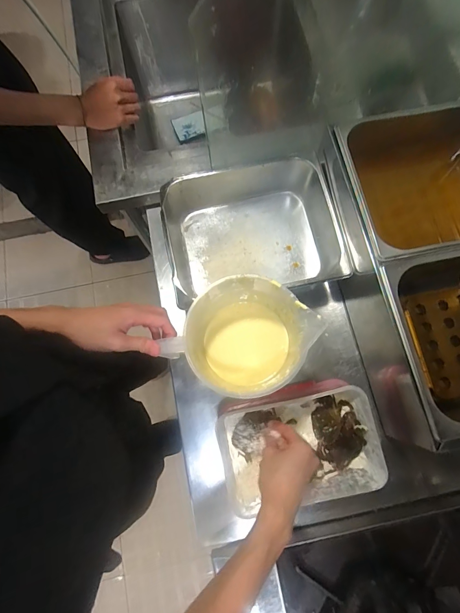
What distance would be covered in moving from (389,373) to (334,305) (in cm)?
16.8

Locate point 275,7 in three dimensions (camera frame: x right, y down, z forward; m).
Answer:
(0.133, -0.862, 0.923)

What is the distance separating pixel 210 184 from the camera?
2.128 feet

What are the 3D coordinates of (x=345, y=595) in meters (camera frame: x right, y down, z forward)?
(0.180, 0.451, 0.491)

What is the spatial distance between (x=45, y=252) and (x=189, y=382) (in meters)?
1.278

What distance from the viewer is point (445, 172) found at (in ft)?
2.254

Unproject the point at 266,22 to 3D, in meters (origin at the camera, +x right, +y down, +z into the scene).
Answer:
(0.109, -0.853, 0.962)

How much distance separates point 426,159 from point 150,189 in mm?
596

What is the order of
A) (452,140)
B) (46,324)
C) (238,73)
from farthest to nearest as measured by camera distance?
(238,73), (452,140), (46,324)

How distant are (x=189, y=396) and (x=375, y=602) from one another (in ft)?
1.435

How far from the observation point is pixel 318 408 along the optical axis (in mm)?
581

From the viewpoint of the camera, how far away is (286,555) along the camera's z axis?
0.503 meters

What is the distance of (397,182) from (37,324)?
764mm

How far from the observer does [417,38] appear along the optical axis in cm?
68.7

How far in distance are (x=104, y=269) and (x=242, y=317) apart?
1.169 m

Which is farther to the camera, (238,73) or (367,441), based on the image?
(238,73)

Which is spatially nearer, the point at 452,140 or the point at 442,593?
the point at 442,593

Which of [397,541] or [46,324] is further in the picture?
[397,541]

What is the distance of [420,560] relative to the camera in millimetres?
493

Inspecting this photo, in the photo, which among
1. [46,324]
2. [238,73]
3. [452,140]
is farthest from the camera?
[238,73]

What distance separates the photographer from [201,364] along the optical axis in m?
0.523

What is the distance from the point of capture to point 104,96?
0.666m

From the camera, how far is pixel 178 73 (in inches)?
42.48
